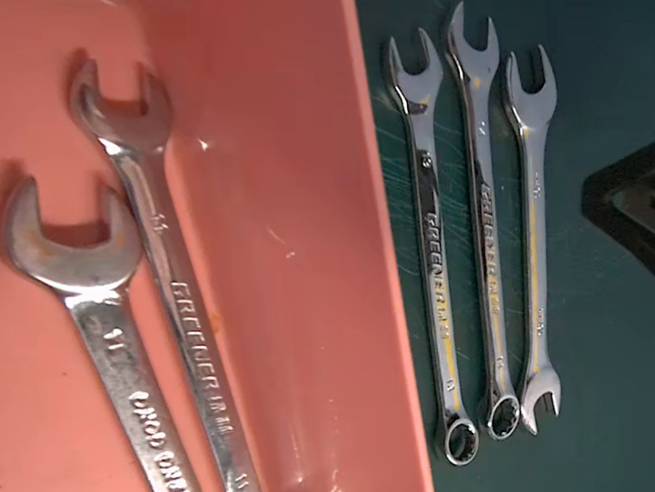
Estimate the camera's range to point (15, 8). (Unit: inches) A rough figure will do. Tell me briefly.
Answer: Point (15, 8) appears at a camera distance of 7 inches.
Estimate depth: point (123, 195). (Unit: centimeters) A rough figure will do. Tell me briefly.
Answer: The camera is separated from point (123, 195) by 20 centimeters.
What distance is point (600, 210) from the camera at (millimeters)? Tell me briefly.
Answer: In camera coordinates, point (600, 210) has a depth of 231 millimeters.
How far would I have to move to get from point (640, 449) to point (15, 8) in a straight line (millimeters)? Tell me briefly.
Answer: Measured point to point, point (640, 449) and point (15, 8) are 363 millimeters apart.
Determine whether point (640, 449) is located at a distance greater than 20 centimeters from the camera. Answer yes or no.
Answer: Yes.
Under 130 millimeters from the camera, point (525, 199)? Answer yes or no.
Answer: No.
